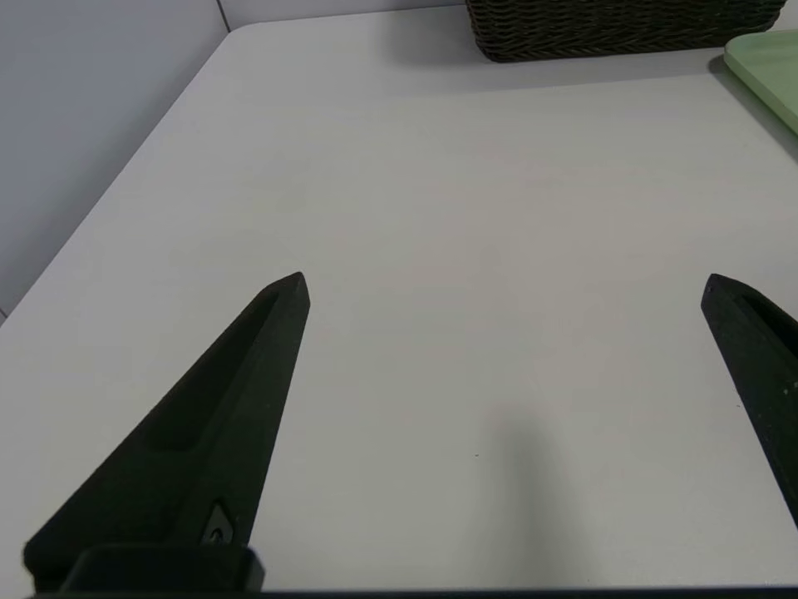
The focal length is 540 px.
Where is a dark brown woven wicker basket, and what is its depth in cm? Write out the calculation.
Location: (526, 30)
Endpoints: (474, 31), (759, 31)
Size in the image = 759 − 474 = 285 px
True size ≈ 22.4 cm
Depth = focal length × true size ÷ size in the image = 540 × 22.4 ÷ 285 = 42.4 cm
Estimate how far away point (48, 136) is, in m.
0.326
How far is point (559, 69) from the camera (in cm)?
42.2
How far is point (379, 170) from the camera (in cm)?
33.6
